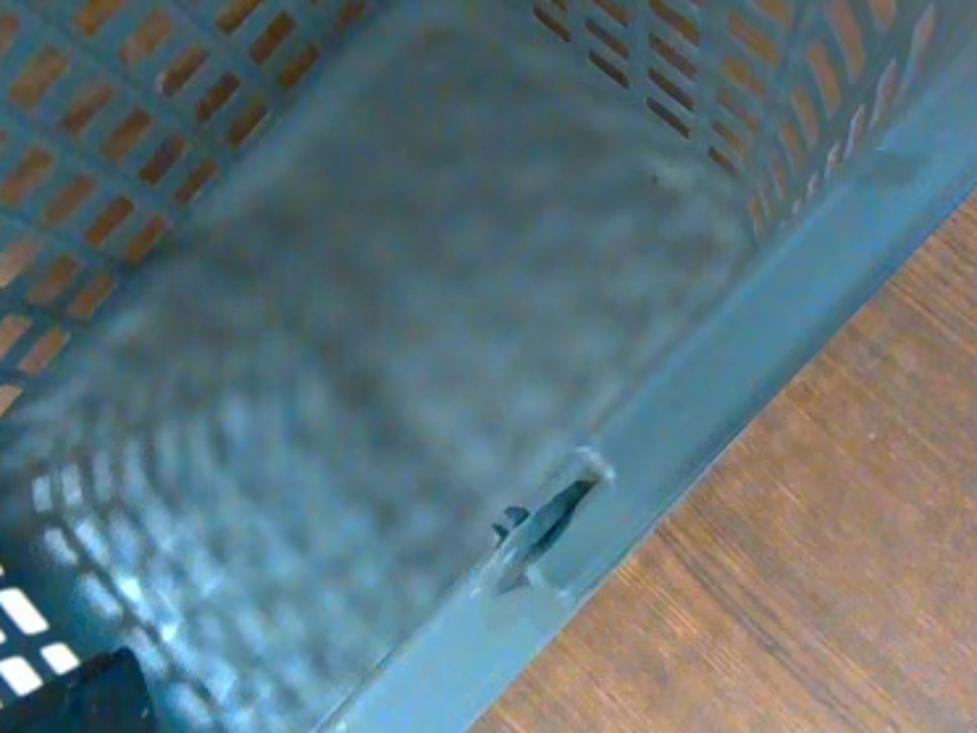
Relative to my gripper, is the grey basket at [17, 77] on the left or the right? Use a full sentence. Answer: Relative to my fingers, the grey basket at [17, 77] is on my left.
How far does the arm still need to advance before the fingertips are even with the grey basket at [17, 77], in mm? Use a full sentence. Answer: Along the tool axis, the grey basket at [17, 77] sits beyond the tool tip by 240 millimetres.
